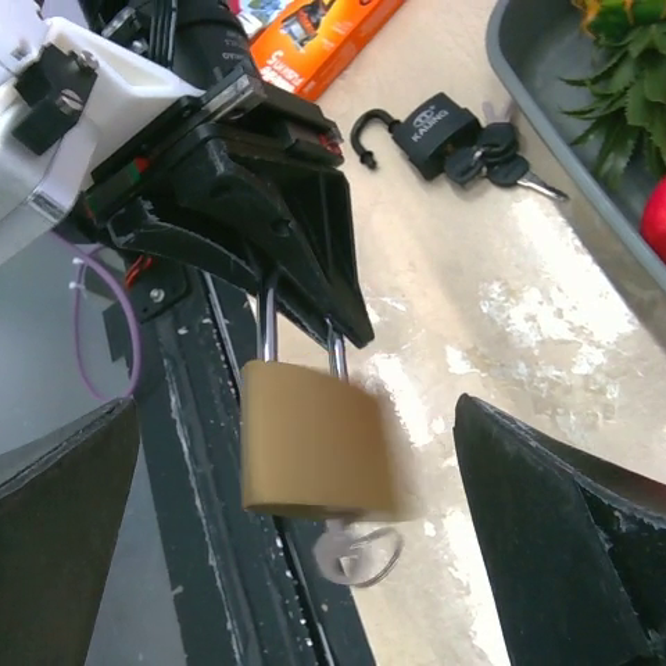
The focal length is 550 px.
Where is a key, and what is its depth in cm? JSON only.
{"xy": [462, 167], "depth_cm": 40.5}
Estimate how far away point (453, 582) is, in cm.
35.0
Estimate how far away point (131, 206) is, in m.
0.185
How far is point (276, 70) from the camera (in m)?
0.528
